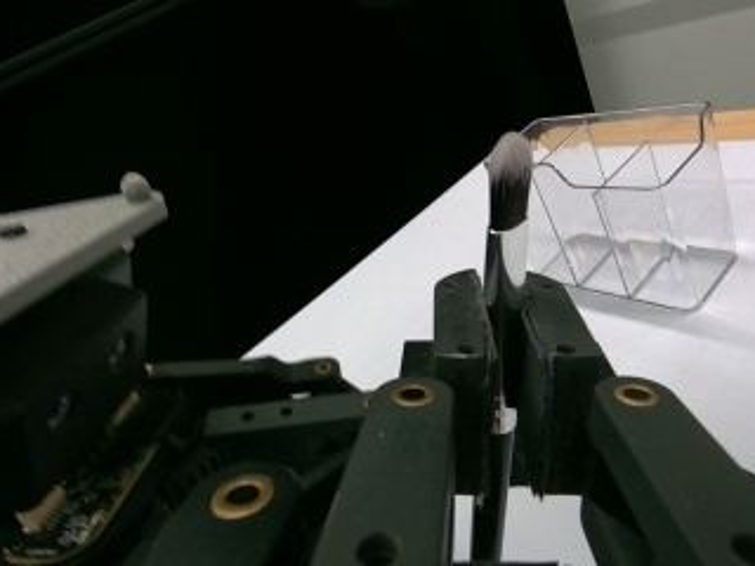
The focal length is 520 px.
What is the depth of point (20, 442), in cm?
10.1
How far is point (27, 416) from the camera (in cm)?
10.1
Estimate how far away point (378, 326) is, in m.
0.436
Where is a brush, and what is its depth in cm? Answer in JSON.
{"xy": [510, 159], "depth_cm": 9.0}
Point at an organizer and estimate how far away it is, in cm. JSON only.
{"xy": [631, 229], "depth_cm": 28.3}
